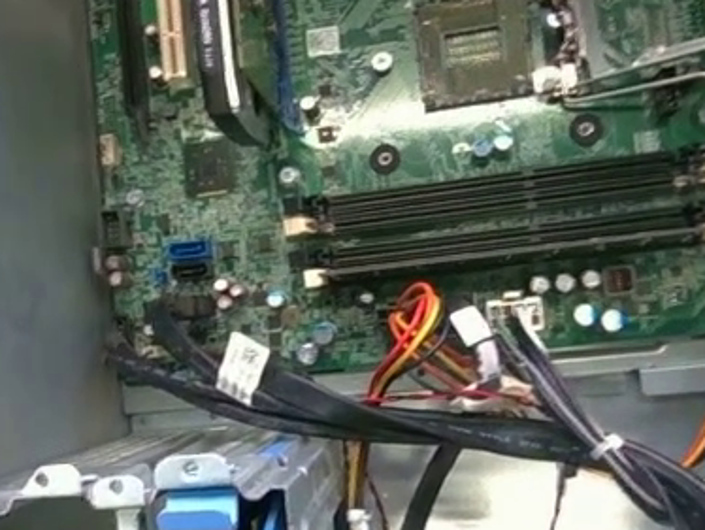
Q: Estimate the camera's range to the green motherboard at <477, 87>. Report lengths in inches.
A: 11.8 inches.
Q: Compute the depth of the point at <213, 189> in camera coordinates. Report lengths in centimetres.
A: 30.7 centimetres.
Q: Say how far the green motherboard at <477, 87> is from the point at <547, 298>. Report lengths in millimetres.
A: 85 millimetres.
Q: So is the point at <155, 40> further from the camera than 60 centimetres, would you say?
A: No.
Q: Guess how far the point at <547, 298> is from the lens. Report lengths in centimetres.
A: 28.7 centimetres.
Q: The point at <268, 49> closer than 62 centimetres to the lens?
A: Yes.
